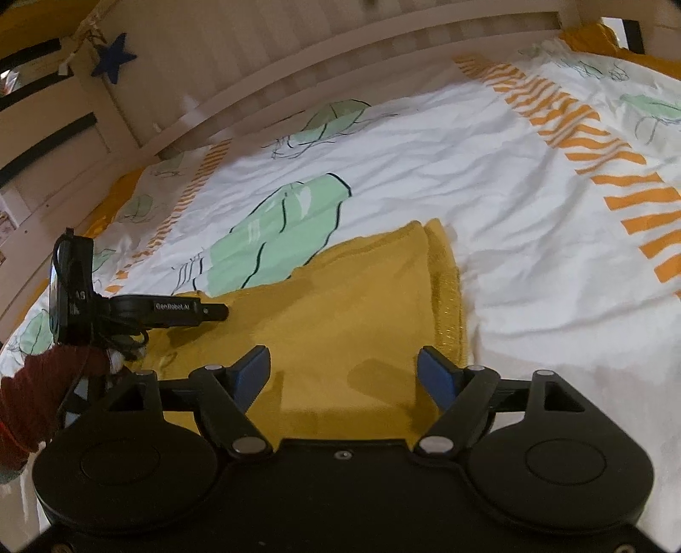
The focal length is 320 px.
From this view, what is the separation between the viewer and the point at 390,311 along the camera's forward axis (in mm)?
204

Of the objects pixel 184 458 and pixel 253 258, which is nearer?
pixel 184 458

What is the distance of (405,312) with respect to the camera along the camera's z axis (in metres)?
0.197

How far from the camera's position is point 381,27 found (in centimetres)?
77.9

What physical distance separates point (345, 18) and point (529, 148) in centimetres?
88.7

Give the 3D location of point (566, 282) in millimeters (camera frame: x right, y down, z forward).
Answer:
(143, 2, 169)

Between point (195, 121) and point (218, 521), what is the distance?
1.343 meters

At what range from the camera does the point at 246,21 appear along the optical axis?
0.804 metres

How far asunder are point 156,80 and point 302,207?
115.7 centimetres

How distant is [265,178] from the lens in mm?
608

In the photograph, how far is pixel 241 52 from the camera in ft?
2.914

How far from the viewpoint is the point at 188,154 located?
1001mm

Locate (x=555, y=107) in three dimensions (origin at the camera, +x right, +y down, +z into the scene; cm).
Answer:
(30.8, -25.1, 33.9)

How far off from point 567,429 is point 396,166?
0.374m

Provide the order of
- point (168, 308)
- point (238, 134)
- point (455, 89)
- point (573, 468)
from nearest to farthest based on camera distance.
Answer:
point (573, 468) < point (168, 308) < point (455, 89) < point (238, 134)

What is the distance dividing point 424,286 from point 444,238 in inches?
2.10

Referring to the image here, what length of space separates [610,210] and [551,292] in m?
0.106

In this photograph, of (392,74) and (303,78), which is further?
(303,78)

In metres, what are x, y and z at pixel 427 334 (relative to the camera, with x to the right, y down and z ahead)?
(0.048, 0.032, 0.178)

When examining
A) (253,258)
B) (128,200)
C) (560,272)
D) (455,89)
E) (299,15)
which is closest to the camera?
(560,272)

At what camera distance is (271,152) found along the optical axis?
77.0 cm

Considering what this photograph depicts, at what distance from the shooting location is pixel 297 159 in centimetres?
58.6
